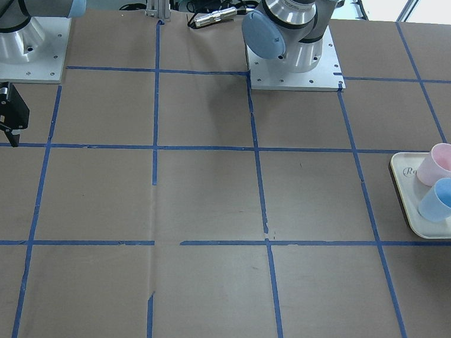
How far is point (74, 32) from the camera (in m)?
1.154
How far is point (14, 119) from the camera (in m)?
0.501
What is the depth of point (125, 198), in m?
0.903
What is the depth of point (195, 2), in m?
2.242
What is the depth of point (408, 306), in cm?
80.9
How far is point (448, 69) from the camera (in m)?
1.150
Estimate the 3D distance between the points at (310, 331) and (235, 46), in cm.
76.4
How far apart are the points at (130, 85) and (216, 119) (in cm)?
23.9
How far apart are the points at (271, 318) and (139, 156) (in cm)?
45.1
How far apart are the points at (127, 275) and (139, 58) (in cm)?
59.2
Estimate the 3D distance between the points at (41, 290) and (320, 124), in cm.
74.8
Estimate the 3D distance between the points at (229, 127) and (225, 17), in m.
0.390
